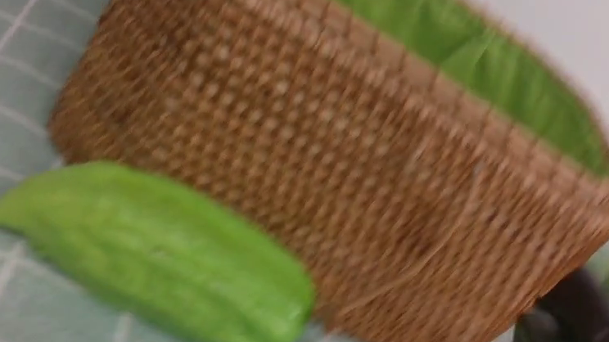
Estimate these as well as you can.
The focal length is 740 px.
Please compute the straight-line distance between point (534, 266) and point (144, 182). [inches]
About 7.1 inches
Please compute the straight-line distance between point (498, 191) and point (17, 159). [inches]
About 8.0 inches
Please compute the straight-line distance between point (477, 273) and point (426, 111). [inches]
About 3.5 inches
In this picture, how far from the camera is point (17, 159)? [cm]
About 31.4 centimeters
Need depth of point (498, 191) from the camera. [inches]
About 12.5 inches
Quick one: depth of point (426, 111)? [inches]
About 11.8 inches
